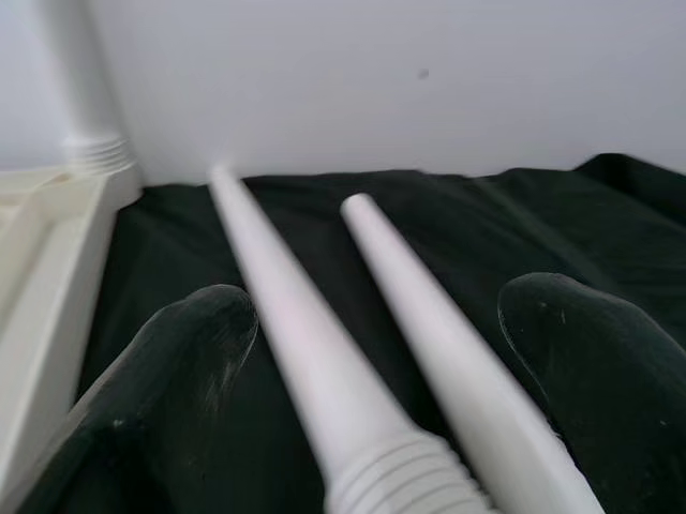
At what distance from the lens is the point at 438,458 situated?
13.0 centimetres

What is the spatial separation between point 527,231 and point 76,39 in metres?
0.382

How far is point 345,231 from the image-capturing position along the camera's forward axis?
1.100ft

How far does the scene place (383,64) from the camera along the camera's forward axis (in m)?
0.387

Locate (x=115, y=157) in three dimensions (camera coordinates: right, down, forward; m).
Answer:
(-0.199, -0.082, 0.376)

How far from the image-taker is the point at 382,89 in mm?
397

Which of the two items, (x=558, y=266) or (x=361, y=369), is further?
(x=558, y=266)

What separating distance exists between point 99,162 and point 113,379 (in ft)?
1.198

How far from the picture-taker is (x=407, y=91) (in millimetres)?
401

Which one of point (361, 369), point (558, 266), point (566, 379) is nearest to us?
point (566, 379)

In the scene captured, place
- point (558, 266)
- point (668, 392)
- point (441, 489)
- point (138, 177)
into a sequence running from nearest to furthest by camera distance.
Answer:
point (668, 392) < point (441, 489) < point (558, 266) < point (138, 177)

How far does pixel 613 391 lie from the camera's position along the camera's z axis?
0.069 meters

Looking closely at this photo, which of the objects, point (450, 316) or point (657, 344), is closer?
point (657, 344)

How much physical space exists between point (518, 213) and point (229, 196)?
9.14 inches

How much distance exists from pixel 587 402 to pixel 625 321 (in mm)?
16

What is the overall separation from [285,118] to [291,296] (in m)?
0.234

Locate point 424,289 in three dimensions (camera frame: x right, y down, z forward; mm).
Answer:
(41, 19, 220)

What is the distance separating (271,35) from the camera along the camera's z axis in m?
0.364

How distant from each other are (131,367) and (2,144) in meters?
0.411

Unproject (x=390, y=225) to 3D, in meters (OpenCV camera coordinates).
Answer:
(0.035, -0.019, 0.320)

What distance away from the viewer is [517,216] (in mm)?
353

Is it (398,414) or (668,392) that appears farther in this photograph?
(398,414)

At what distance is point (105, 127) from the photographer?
0.369 metres
